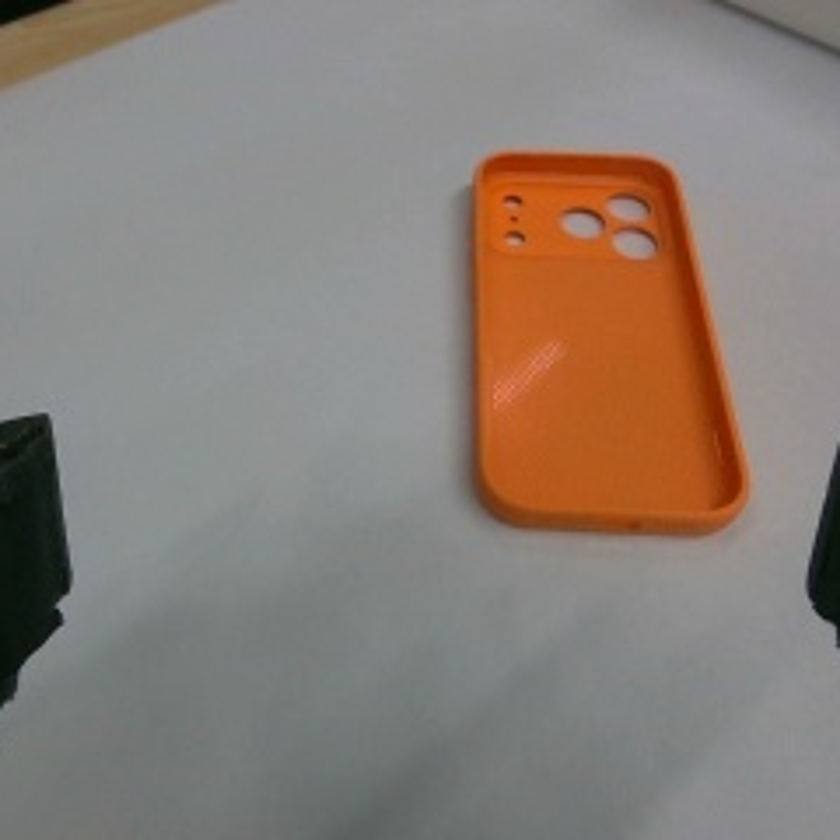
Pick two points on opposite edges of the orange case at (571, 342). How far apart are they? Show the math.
Physical size ≈ 7.6 cm
Edges: (479, 344), (717, 341)
Apparent size = √((717 − 479)² + (344 − 341)²) = 238 px
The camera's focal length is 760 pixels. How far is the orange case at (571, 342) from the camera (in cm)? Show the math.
Depth = focal length × physical size / apparent size = 760 × 7.6 / 238 = 24.3 cm
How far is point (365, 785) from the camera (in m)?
0.175
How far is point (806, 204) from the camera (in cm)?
28.8
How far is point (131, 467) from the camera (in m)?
0.226
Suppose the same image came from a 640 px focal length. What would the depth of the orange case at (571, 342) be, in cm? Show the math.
Depth = focal length × physical size / apparent size = 640 × 7.6 / 238 = 20.4 cm
